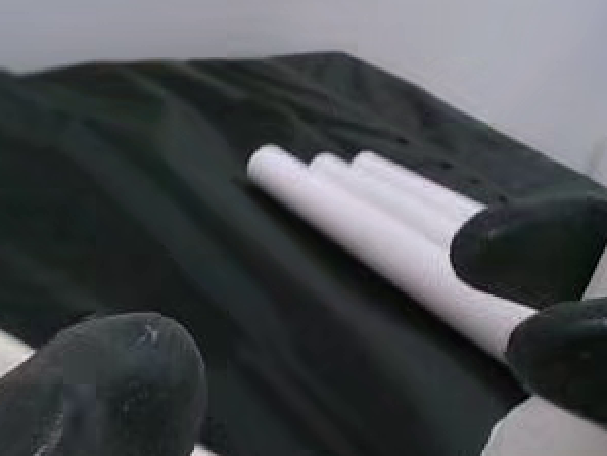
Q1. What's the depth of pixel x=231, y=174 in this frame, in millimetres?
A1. Somewhere near 499 mm.

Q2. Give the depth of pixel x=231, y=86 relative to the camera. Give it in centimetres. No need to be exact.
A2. Close to 64 cm.

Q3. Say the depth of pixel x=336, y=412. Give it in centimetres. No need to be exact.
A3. Depth: 33 cm.

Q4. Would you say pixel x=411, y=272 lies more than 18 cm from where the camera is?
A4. Yep

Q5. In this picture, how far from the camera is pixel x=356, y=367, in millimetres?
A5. Roughly 356 mm from the viewpoint.

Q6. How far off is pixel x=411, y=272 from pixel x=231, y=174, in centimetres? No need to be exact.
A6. Somewhere around 15 cm.

